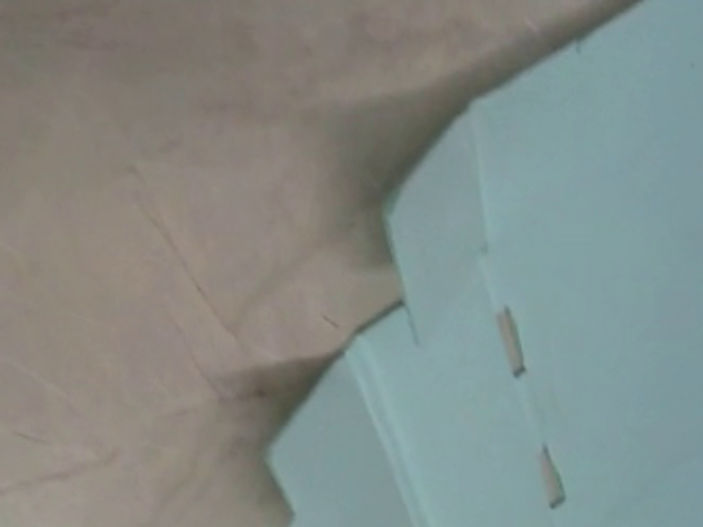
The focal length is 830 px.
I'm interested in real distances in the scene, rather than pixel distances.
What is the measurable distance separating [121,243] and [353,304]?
0.060 meters

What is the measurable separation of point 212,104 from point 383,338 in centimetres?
7.0

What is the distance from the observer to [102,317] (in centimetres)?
15.9

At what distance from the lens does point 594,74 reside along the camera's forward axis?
9.13 inches

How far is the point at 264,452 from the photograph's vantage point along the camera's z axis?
0.609 ft

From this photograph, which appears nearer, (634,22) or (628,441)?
(634,22)

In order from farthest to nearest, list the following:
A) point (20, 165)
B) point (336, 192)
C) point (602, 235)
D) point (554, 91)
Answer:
1. point (602, 235)
2. point (554, 91)
3. point (336, 192)
4. point (20, 165)

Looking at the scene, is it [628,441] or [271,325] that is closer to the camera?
[271,325]

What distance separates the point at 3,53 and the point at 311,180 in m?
0.071

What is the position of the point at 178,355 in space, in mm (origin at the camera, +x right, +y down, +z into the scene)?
(-36, 19, 170)

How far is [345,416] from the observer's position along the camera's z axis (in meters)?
0.192

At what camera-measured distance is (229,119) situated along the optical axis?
0.170m

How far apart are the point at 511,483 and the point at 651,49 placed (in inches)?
4.94

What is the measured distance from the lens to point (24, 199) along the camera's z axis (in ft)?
0.482

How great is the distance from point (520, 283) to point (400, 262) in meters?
0.052

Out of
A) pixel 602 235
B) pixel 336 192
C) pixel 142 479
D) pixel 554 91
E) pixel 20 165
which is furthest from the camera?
pixel 602 235

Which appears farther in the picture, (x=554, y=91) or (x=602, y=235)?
(x=602, y=235)

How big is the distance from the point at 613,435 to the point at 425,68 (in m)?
0.128

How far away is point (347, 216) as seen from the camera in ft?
0.628

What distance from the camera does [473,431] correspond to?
224 mm

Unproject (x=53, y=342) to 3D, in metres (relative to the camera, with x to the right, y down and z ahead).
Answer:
(-0.057, 0.015, 0.153)

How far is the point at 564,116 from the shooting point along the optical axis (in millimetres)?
227

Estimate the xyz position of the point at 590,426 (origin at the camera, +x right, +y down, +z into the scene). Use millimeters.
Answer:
(68, 48, 253)
